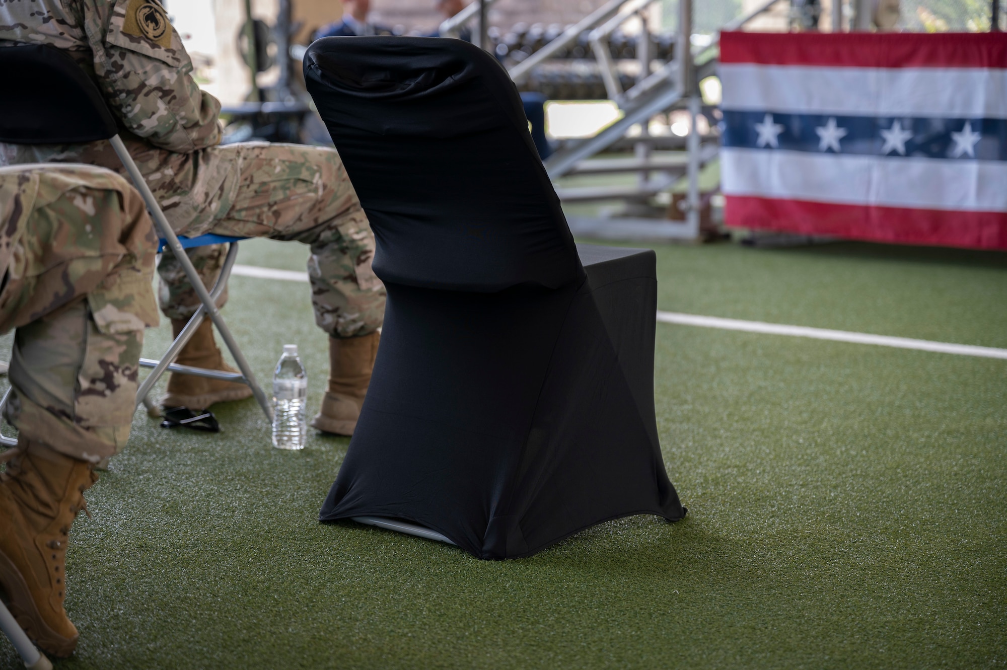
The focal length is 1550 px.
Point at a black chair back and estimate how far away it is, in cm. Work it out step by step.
Position in the image: (441, 164)
Edge pixels: (344, 37), (546, 287)
Size in pixels = sqrt((546 - 344)^2 + (287 - 37)^2) = 321 px
True size: about 49.3 cm
Distance from the camera = focal length * true size / size in pixels = 1550 * 49.3 / 321 = 238.1 cm
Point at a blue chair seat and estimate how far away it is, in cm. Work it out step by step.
Position in the image: (200, 240)
Edge pixels: (157, 245), (246, 237)
Size in pixels = sqrt((246 - 157)^2 + (245 - 237)^2) = 89 px
True size: about 17.0 cm
Distance from the camera = focal length * true size / size in pixels = 1550 * 17.0 / 89 = 296.1 cm
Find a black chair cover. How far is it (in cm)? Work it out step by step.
Position in the image: (485, 315)
Edge pixels: (397, 37), (554, 540)
Size in pixels = sqrt((554 - 397)^2 + (540 - 37)^2) = 527 px
True size: about 83.8 cm
Distance from the camera = focal length * true size / size in pixels = 1550 * 83.8 / 527 = 246.5 cm
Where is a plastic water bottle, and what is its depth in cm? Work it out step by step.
Position in the image: (289, 400)
Edge pixels: (289, 448), (290, 344)
Size in pixels = sqrt((290 - 289)^2 + (448 - 344)^2) = 104 px
True size: about 20.9 cm
Distance from the camera = focal length * true size / size in pixels = 1550 * 20.9 / 104 = 311.5 cm
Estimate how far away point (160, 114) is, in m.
2.683
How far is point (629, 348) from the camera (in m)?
2.560
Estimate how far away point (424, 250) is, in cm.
246.3
